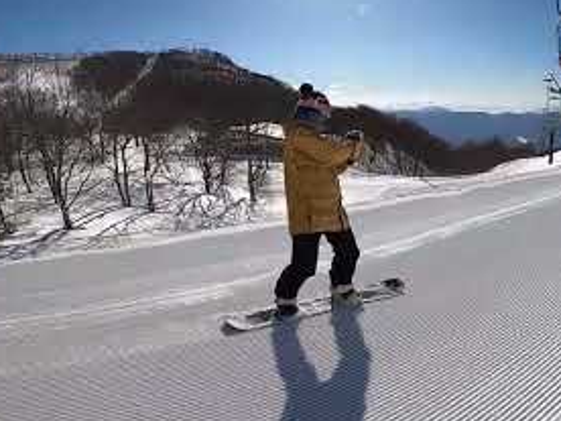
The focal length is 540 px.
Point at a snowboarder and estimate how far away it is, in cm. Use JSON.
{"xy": [316, 202], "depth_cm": 421.7}
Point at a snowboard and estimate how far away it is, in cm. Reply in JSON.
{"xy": [307, 308], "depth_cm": 425.4}
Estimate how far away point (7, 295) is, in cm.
361.0
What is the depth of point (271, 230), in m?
4.761
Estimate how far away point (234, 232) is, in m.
4.722
